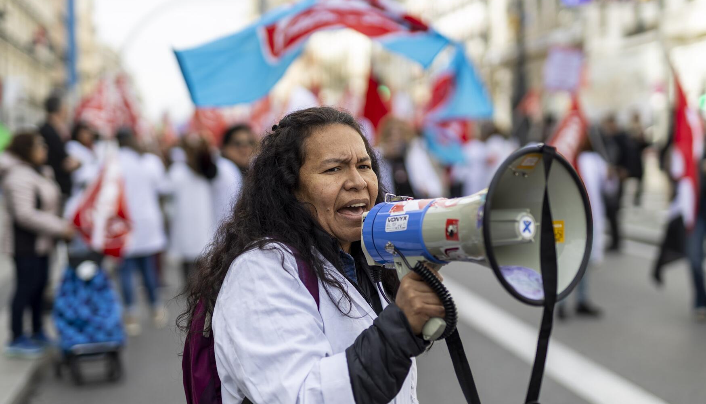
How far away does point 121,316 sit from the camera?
5837 millimetres

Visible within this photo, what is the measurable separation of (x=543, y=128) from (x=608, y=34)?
69.8 ft

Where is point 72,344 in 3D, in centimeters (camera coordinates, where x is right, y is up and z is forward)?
(-194, -99, 558)

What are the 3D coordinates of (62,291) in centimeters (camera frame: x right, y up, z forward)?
(-206, -63, 570)

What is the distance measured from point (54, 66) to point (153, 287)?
6408cm

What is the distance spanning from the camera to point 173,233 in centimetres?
798

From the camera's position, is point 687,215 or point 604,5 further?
point 604,5

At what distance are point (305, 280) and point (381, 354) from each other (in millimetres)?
270

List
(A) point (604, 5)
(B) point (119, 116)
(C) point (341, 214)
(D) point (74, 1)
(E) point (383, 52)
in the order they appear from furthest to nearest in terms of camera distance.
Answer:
(E) point (383, 52)
(A) point (604, 5)
(D) point (74, 1)
(B) point (119, 116)
(C) point (341, 214)

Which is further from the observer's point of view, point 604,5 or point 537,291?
point 604,5

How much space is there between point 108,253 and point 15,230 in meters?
0.69

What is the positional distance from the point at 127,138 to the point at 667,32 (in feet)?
84.6

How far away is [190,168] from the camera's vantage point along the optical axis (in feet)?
24.7

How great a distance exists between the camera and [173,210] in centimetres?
795

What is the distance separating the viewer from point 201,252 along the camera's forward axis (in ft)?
7.61

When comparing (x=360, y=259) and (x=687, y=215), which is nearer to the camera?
(x=360, y=259)

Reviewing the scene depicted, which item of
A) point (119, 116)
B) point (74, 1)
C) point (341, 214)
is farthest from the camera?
point (74, 1)

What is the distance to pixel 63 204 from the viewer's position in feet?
29.7

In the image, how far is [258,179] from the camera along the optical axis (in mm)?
2095

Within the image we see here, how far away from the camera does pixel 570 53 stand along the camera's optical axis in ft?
48.8

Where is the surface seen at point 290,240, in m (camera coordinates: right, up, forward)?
(-0.15, -0.09, 1.89)

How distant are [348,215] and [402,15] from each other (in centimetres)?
509

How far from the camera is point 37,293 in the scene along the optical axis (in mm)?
6195
